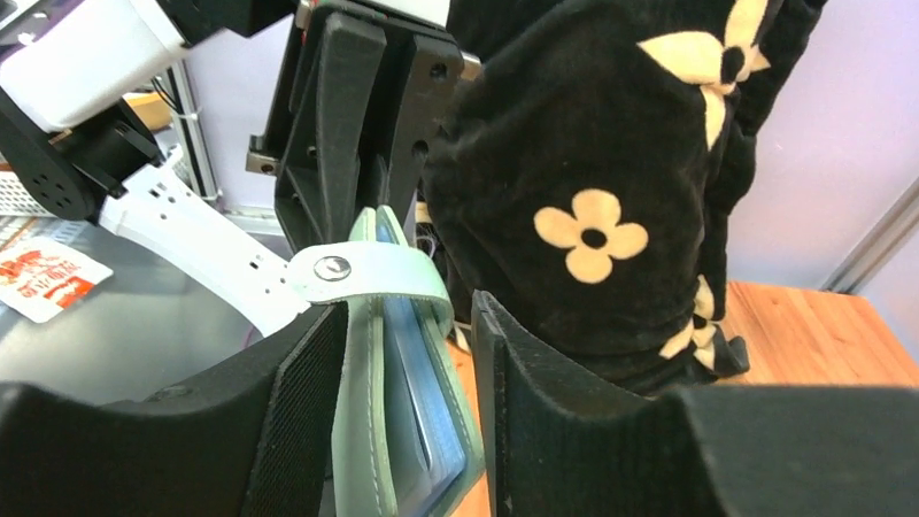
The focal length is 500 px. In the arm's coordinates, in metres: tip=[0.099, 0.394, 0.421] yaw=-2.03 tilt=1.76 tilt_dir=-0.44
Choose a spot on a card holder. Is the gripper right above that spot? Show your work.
Card holder: pixel (408, 454)
Where the gripper would land: (410, 303)
Error right in the picture ≈ 0.004 m
Error up in the picture ≈ -0.035 m
Picture right, in the arm's axes = (cos(yaw), sin(yaw)) = (cos(-2.03), sin(-2.03)) = (-0.443, -0.896)
Picture up, in the arm's axes = (-sin(yaw), cos(yaw)) = (0.896, -0.443)
Move = error right × picture right + error up × picture up = 0.004 × (-0.443, -0.896) + (-0.035) × (0.896, -0.443) = (-0.033, 0.012) m
Target = tip + move = (0.099, 0.394) + (-0.033, 0.012) = (0.066, 0.406) m
Distance to move = √((-0.033)² + 0.012²) = 0.035 m
Lined up (within 0.02 m)? 0.035 ≥ 0.02, so no
